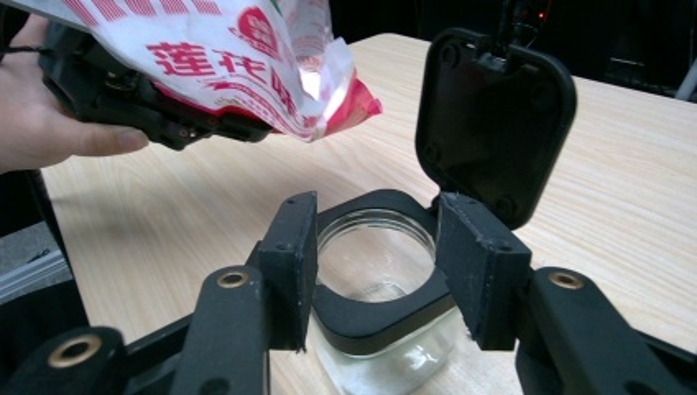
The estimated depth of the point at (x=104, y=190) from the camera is 36 centimeters.
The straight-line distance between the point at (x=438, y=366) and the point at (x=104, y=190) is 35 centimeters.
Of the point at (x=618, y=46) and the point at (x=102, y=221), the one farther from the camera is the point at (x=618, y=46).
